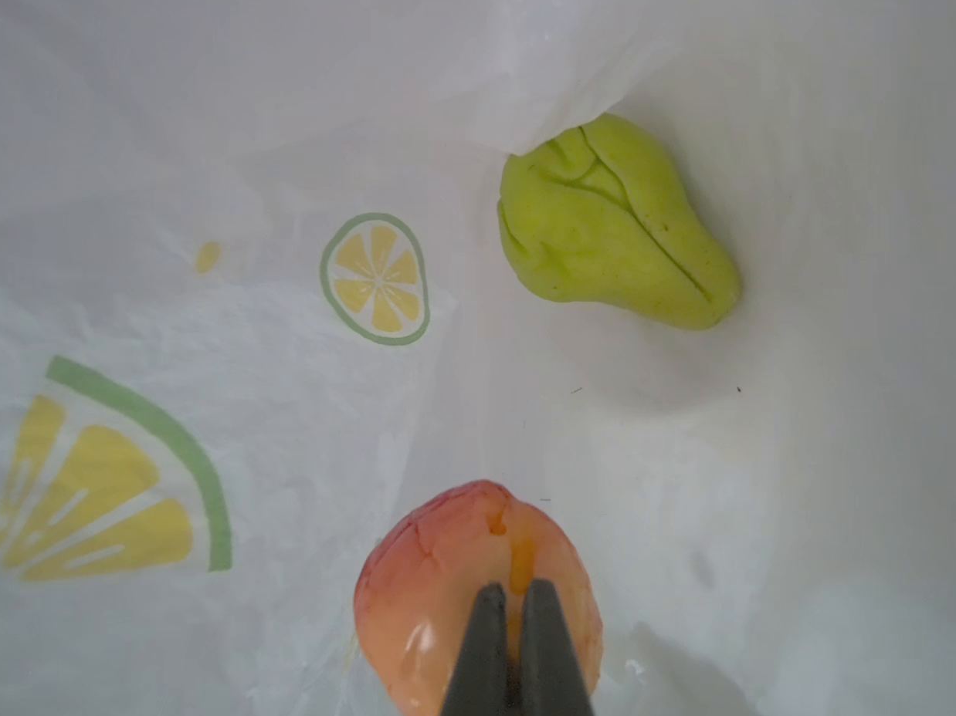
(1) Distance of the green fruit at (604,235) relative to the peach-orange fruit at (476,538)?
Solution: Straight-line distance, the peach-orange fruit at (476,538) to the green fruit at (604,235): 0.089 metres.
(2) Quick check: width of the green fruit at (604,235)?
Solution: A gripper closing on the green fruit at (604,235) needs an opening of about 0.056 metres.
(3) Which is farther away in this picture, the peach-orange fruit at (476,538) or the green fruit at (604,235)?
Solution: Between the peach-orange fruit at (476,538) and the green fruit at (604,235), the more distant from the lens is the green fruit.
